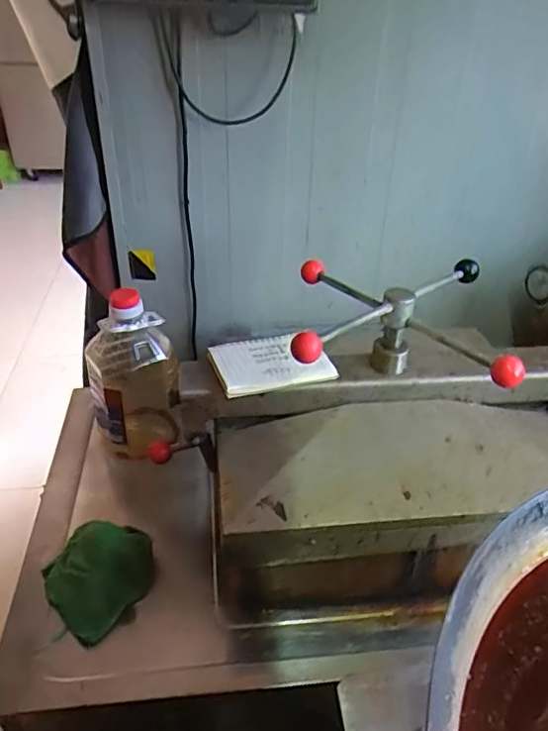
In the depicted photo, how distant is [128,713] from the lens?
2.001 ft

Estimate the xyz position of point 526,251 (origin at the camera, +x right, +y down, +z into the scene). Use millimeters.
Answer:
(476, -215, 1053)

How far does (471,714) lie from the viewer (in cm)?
32.6

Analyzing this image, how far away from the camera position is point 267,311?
3.830ft

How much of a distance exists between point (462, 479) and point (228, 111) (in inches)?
26.42

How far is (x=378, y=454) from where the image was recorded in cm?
66.4

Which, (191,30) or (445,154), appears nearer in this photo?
(191,30)

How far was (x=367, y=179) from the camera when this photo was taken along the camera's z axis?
0.97m

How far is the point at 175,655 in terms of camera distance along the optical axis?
64.0 cm

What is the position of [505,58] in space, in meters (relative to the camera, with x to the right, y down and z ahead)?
(0.348, -0.460, 0.840)

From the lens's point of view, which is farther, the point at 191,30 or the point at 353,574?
the point at 191,30

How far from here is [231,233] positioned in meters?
1.10

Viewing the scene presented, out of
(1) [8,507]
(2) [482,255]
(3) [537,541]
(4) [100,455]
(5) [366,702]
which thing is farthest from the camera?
(1) [8,507]

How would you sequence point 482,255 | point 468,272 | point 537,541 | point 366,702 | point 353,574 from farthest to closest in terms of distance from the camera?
1. point 482,255
2. point 468,272
3. point 353,574
4. point 366,702
5. point 537,541

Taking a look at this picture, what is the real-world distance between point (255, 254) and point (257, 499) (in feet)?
2.12

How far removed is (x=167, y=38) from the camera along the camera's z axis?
0.82 m

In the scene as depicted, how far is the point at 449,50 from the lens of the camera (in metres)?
0.83

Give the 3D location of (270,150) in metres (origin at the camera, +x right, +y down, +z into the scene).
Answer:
(-0.005, -0.340, 0.885)

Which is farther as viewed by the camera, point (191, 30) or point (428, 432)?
point (191, 30)

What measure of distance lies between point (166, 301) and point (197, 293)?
119 millimetres

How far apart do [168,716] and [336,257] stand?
776mm

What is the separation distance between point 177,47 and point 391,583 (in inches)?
32.55

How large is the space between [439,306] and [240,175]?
0.46 metres
